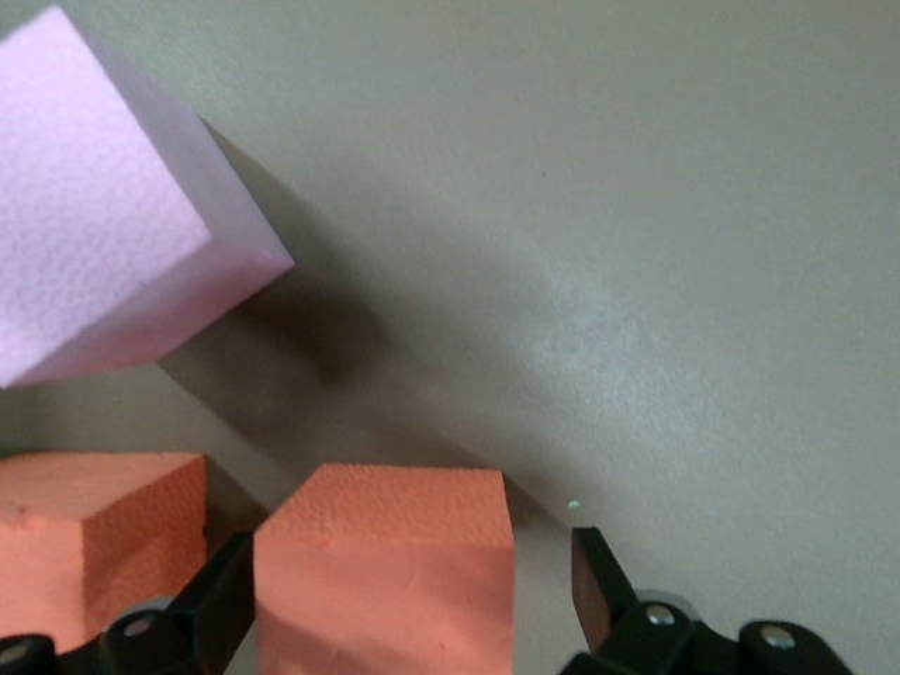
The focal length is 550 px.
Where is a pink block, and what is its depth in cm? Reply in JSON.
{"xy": [135, 238], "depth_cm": 11.7}
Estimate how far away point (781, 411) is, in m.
0.176
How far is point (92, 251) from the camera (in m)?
0.118
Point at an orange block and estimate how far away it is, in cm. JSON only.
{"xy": [383, 563], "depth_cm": 12.5}
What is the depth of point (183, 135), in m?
0.144
